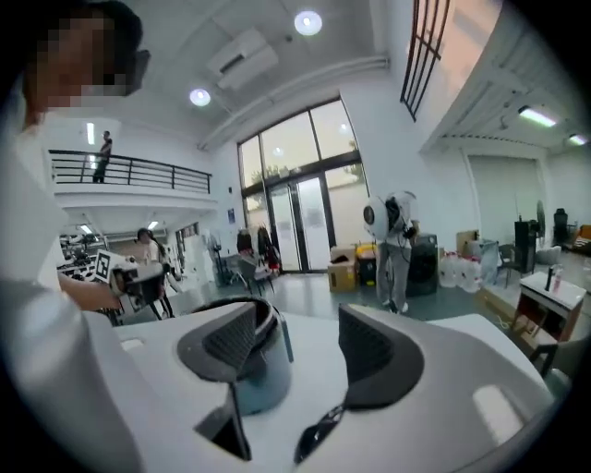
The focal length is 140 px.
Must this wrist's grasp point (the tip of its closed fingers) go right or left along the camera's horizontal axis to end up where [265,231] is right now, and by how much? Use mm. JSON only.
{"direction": "left", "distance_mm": 765}

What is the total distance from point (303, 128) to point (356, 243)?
11.005ft

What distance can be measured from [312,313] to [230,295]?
2.01 m

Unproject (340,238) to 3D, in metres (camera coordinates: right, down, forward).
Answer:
(1.072, 0.030, 3.176)

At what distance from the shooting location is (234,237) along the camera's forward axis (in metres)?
4.27

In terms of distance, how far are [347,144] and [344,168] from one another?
0.62 metres

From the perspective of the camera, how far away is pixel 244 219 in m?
4.32

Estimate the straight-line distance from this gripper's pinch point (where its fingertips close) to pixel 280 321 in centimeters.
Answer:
23.7

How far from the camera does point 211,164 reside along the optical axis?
4524 mm

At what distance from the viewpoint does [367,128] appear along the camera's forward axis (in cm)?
238.4

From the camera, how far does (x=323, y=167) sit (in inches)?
123.47

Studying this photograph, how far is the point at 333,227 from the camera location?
126.83 inches

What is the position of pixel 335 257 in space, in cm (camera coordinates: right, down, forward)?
(82.8, 39.8, 272.9)

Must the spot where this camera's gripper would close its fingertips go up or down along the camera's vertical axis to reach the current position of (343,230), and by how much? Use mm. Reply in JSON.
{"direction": "up", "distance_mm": 216}

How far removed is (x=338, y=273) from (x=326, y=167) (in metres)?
2.45

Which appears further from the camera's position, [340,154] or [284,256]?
[284,256]

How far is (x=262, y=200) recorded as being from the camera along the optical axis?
158.49 inches

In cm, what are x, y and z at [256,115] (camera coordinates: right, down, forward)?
(-117.4, -374.7, 342.1)

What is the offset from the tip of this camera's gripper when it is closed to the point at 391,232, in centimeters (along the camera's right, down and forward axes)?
(98.5, -10.5, 112.9)

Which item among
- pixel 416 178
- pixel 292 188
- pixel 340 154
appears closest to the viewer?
pixel 416 178

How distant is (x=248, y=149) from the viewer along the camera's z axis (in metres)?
4.13

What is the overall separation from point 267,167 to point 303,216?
1.89 m

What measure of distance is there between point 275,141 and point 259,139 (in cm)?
62.7

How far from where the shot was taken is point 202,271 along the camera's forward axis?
451.0 centimetres

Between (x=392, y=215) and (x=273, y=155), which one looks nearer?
(x=392, y=215)

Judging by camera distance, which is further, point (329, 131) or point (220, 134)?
point (220, 134)

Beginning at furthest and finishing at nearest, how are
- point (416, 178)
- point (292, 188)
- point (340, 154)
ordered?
1. point (292, 188)
2. point (340, 154)
3. point (416, 178)
